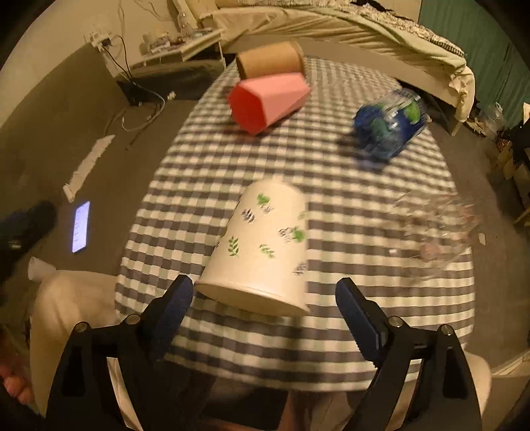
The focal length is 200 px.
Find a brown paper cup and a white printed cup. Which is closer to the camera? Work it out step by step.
Brown paper cup: pixel (284, 57), depth ≈ 21.6 cm
White printed cup: pixel (256, 268), depth ≈ 10.1 cm
Compare the depths: 10.1 < 21.6
Closer to the camera: white printed cup
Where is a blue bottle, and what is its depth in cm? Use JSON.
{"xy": [385, 123], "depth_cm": 16.4}
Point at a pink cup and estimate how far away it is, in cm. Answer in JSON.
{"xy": [258, 102], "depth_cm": 18.8}
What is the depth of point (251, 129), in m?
0.23
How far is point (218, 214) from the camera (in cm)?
18.8
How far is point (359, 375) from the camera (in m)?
0.12
